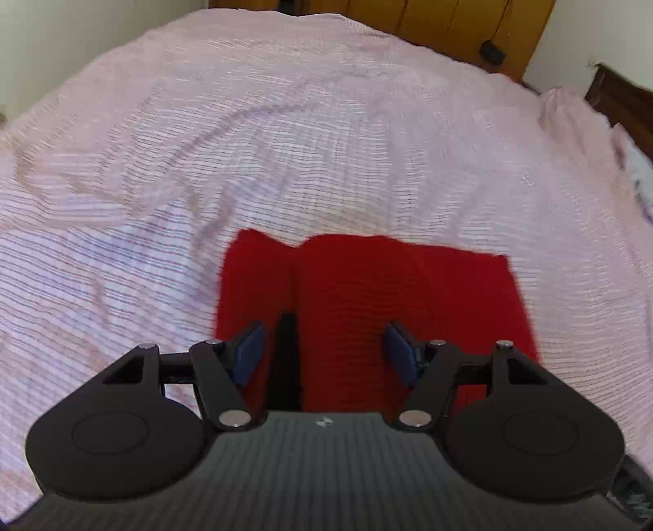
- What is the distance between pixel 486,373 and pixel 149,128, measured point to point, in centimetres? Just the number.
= 43.9
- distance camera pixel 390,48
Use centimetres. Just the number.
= 84.9
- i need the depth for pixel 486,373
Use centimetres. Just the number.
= 8.8
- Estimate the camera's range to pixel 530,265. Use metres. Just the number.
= 0.328
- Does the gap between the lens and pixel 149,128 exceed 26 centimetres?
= yes
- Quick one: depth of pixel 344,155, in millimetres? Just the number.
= 378
